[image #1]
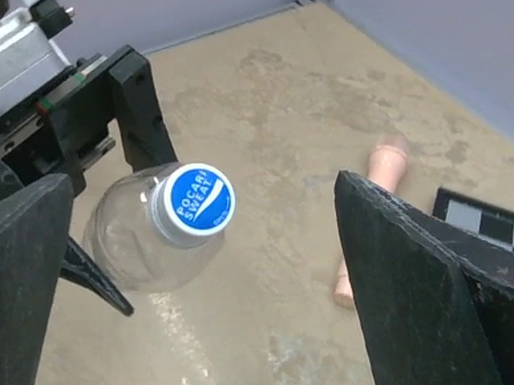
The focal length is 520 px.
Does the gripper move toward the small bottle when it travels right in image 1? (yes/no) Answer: no
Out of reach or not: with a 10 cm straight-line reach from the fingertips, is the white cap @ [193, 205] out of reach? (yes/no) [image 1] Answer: no
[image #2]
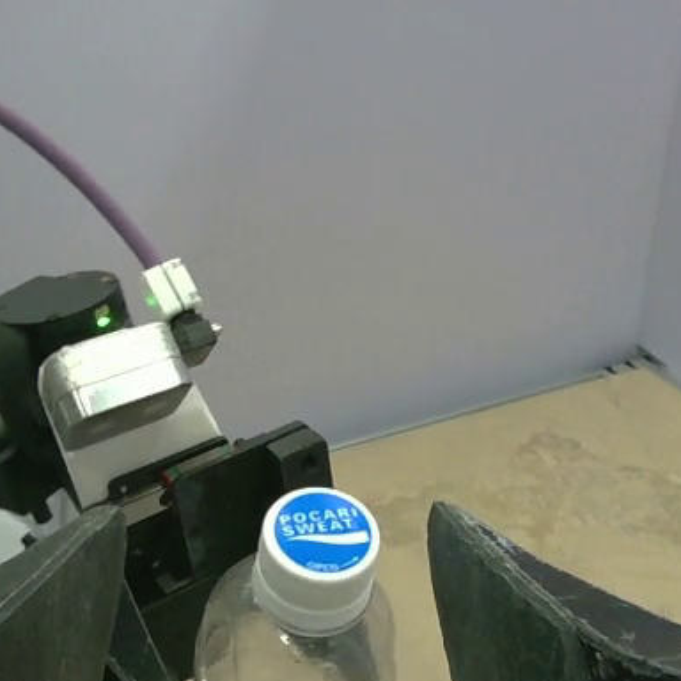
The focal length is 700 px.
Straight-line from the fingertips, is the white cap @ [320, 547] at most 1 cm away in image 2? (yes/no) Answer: no
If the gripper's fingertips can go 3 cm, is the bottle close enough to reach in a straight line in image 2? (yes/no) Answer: no
